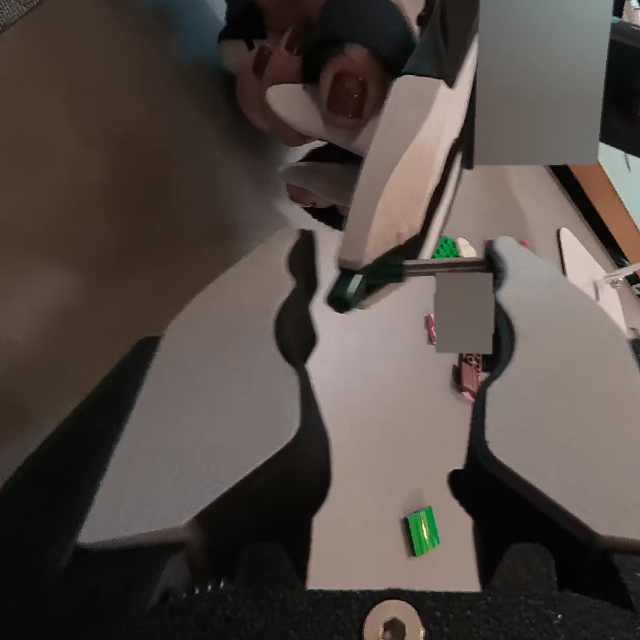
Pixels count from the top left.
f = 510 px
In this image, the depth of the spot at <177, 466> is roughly 7 cm.
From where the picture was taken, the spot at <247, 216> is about 21 cm away.
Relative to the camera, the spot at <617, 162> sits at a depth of 64 cm.
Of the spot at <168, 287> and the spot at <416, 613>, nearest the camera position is the spot at <416, 613>.
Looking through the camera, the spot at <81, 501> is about 7 cm away.
